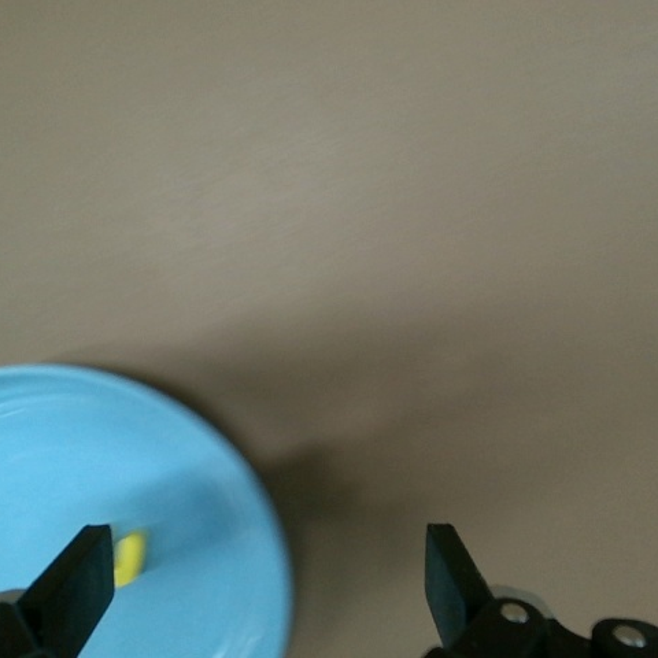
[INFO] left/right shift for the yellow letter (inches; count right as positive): -2.6
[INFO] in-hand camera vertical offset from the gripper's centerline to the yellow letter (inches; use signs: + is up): -1.6
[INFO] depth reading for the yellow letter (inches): 9.0
